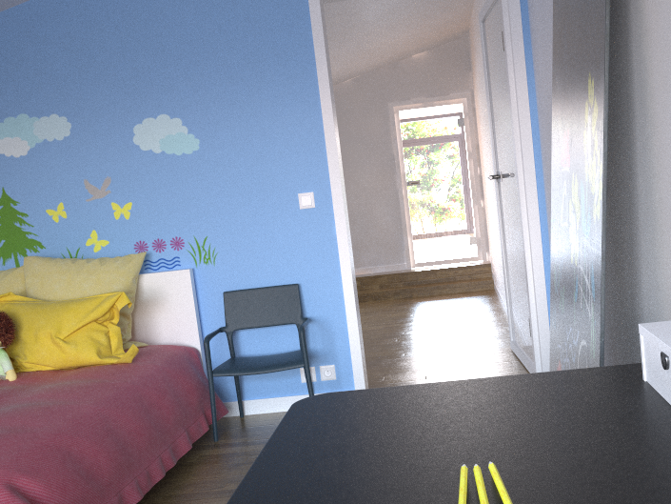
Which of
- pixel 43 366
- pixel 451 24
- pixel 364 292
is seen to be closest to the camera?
pixel 43 366

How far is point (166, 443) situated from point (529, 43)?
2539 millimetres

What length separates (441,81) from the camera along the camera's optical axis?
417 inches

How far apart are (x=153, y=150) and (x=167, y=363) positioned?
3.74 feet

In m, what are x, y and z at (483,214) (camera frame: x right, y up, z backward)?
(1.89, 0.47, -10.67)

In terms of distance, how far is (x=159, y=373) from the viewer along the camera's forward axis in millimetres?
3826

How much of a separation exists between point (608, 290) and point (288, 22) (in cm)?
231

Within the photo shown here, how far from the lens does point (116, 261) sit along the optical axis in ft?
14.0

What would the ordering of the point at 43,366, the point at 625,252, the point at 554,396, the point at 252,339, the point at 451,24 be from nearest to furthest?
the point at 554,396, the point at 625,252, the point at 43,366, the point at 252,339, the point at 451,24

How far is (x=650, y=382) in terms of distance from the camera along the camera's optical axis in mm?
1338

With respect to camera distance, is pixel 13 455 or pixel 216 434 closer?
pixel 13 455

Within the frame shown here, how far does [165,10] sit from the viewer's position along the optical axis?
435 cm

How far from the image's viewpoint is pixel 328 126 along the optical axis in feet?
14.1

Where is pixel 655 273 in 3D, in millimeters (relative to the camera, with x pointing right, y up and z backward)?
(800, -54, -2063)

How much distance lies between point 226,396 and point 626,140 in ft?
9.32

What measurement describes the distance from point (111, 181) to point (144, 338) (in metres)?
0.83

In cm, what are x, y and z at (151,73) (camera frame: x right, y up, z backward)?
(-93, 90, -439)

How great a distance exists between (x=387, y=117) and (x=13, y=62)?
6.69m

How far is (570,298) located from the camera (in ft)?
8.17

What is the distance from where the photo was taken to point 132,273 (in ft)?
14.0

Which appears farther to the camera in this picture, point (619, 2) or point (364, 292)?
point (364, 292)

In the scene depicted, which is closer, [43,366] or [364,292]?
[43,366]

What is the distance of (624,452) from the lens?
3.46 feet
